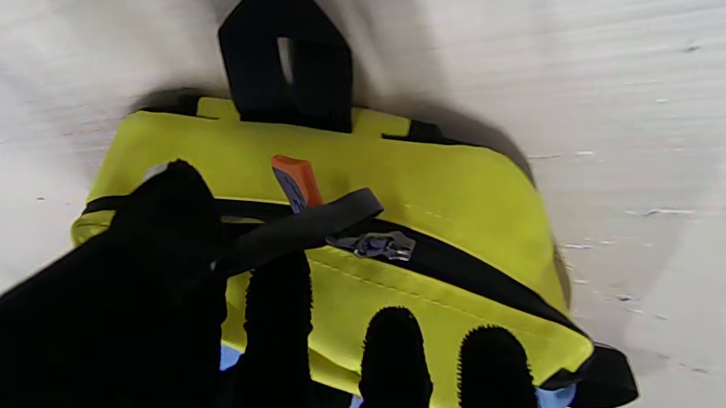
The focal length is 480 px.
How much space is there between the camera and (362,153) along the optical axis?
8.47 inches

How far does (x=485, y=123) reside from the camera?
0.231 meters

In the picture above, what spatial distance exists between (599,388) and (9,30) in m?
0.455

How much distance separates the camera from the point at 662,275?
29.8cm

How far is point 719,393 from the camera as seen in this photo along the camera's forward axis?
1.312 feet

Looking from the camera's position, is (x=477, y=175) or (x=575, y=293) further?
(x=575, y=293)

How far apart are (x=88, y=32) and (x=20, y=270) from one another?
1.718ft

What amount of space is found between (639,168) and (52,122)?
33.8cm

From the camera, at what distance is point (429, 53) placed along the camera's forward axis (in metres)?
0.206

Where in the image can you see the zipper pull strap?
[300, 226]

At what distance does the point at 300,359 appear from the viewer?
0.412ft

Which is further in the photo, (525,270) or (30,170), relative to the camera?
(30,170)

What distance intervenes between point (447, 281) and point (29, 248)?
1.768ft

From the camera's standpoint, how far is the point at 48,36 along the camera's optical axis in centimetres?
23.6

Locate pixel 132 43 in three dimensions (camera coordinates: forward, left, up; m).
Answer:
(0.229, 0.117, 0.082)

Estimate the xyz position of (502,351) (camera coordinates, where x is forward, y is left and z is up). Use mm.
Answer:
(128, -34, -37)

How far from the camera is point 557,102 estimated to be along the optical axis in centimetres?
21.5

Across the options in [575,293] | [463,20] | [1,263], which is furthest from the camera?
[1,263]
